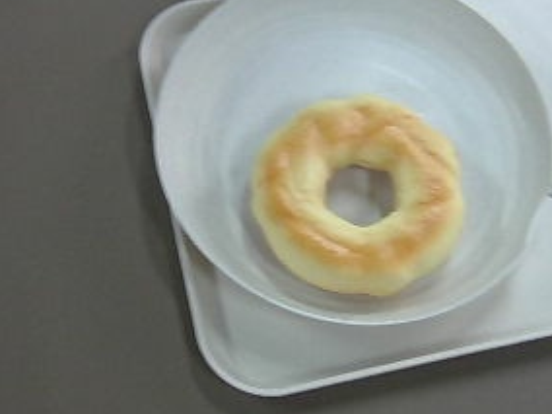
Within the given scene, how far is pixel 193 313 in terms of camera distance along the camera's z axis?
16.78 inches

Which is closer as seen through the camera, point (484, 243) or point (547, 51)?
point (484, 243)

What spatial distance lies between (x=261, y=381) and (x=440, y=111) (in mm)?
175

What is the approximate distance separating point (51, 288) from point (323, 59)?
0.619 feet

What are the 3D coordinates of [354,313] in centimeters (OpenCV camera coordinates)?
(3.8, 5.1, 42.9)

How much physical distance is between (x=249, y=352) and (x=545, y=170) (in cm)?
17.5

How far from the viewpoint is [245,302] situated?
440 millimetres

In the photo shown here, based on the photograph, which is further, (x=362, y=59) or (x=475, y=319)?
(x=362, y=59)

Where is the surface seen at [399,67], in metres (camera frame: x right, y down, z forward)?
(0.068, -0.076, 0.495)

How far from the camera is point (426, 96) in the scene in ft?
1.602

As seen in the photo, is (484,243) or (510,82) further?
(510,82)

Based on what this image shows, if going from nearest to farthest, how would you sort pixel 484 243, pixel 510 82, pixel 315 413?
pixel 315 413 < pixel 484 243 < pixel 510 82

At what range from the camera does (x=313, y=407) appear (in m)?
0.421

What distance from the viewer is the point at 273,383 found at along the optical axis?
42.3 centimetres

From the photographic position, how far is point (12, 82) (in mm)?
492

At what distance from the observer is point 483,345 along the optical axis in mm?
422

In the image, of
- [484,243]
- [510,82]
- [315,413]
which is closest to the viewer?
[315,413]

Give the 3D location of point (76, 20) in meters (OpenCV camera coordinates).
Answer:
(-0.110, -0.103, 0.509)

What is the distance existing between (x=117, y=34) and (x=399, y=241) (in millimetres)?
202

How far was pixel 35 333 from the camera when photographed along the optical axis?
1.425 feet

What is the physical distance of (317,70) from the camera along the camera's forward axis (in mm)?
494

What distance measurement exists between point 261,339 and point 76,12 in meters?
0.216

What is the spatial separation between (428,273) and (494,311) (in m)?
0.038
